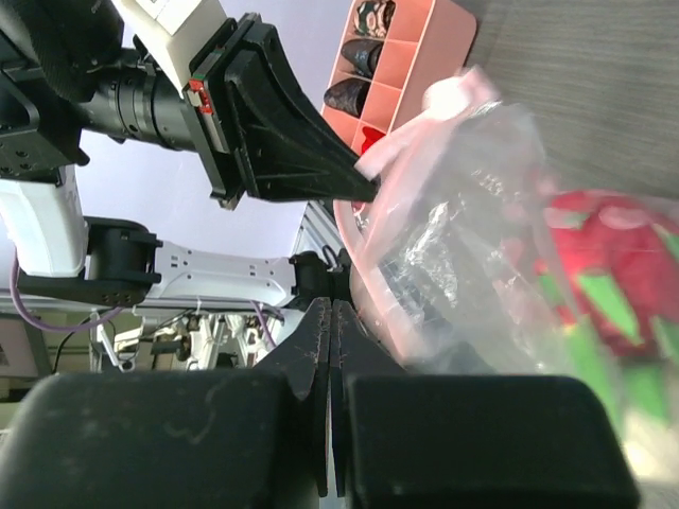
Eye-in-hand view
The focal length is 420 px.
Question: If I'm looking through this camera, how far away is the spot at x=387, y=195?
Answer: 0.242 meters

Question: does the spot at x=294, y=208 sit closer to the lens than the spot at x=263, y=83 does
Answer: no

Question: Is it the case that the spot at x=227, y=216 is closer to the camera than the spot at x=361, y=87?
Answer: no

